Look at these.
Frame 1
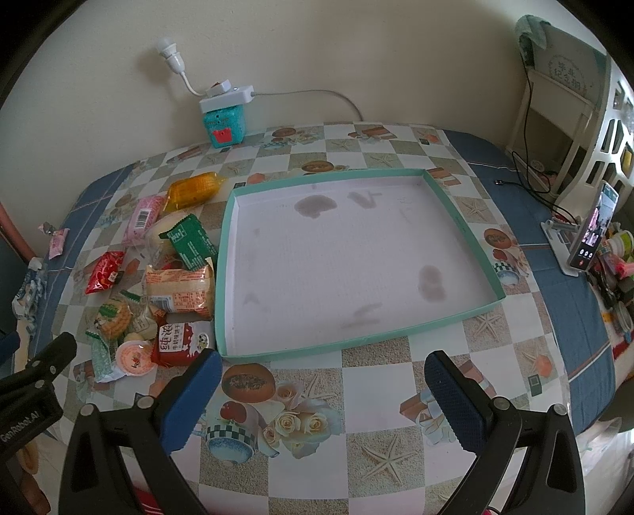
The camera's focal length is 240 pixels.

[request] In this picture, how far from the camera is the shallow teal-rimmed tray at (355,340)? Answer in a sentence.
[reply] It's about 19.2 centimetres away.
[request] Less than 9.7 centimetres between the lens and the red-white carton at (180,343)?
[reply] nope
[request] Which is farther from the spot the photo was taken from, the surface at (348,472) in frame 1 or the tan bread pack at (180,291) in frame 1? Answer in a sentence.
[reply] The tan bread pack at (180,291) in frame 1 is the farther one.
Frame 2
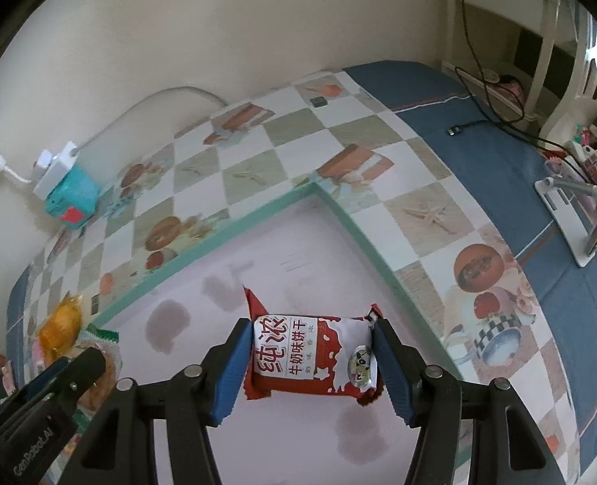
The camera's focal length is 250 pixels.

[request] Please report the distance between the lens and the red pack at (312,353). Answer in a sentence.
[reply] I'd say 10.4 centimetres.
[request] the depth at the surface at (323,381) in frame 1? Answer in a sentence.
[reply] I'd estimate 20.3 centimetres.
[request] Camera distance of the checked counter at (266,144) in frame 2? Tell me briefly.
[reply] 27.4 centimetres.
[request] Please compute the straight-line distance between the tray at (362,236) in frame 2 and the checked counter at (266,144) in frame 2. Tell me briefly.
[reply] About 17.7 centimetres.
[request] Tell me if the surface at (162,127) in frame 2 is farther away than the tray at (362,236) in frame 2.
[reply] yep
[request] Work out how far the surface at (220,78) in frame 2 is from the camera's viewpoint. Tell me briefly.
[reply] Looks like 30.7 centimetres.
